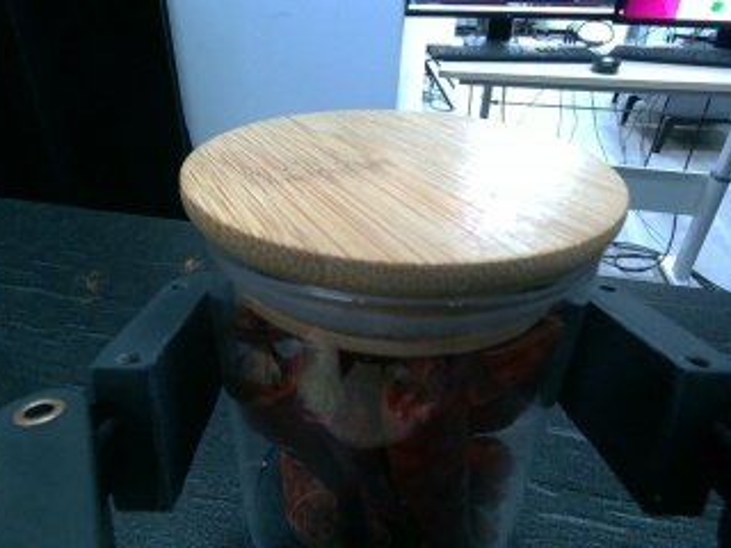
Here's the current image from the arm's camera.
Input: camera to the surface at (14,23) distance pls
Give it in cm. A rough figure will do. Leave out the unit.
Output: 103
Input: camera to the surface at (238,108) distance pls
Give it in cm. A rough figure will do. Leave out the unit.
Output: 157
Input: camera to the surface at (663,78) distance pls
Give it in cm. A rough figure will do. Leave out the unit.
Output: 120
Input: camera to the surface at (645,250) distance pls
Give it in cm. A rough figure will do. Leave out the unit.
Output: 184
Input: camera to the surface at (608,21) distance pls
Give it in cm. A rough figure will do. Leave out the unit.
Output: 147
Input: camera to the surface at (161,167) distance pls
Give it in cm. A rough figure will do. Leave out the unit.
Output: 134
